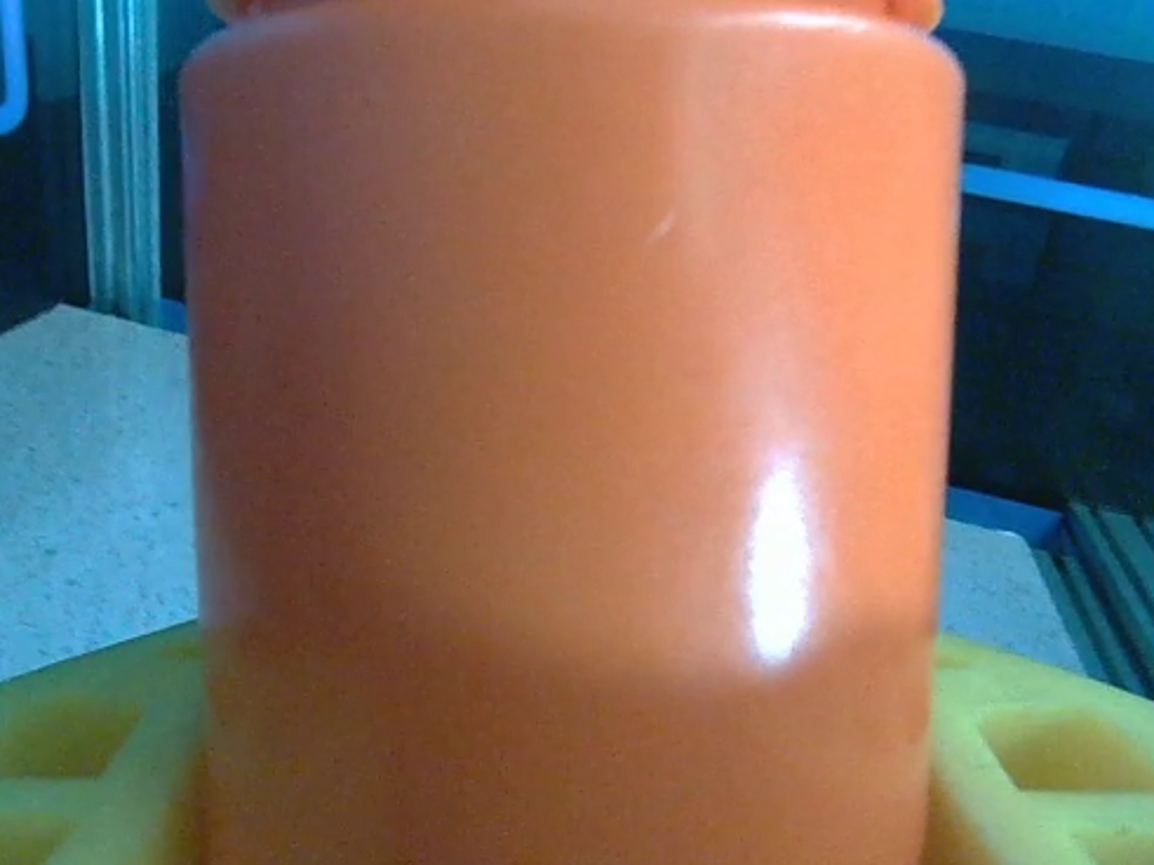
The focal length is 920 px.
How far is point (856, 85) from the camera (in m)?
0.050
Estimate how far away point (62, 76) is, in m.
0.637
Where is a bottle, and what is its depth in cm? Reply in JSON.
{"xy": [569, 351], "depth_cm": 4.8}
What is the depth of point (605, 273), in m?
0.047
